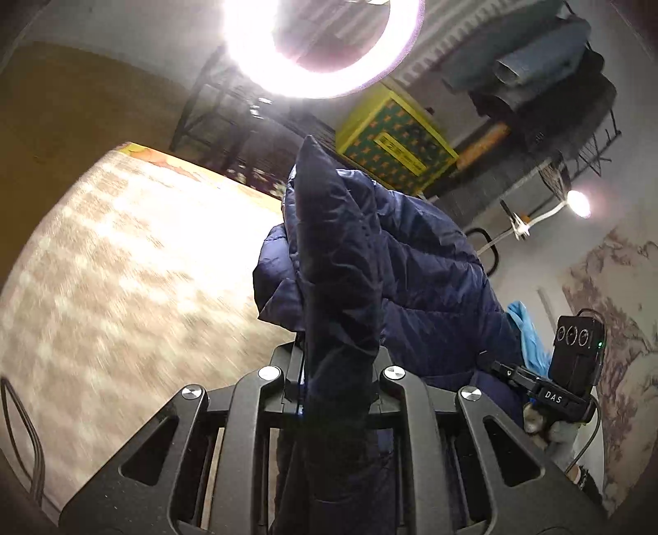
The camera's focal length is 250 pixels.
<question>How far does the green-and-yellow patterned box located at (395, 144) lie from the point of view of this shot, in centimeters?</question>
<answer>72.0 cm.</answer>
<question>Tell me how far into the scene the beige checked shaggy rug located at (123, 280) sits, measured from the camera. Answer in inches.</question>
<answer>5.4 in.</answer>
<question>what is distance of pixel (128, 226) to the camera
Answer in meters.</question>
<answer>0.159 m.</answer>
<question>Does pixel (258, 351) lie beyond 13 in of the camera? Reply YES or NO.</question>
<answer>NO.</answer>
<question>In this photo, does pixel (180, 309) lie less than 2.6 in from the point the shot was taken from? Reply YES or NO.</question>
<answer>NO.</answer>
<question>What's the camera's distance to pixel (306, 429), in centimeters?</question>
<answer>7.1 cm.</answer>
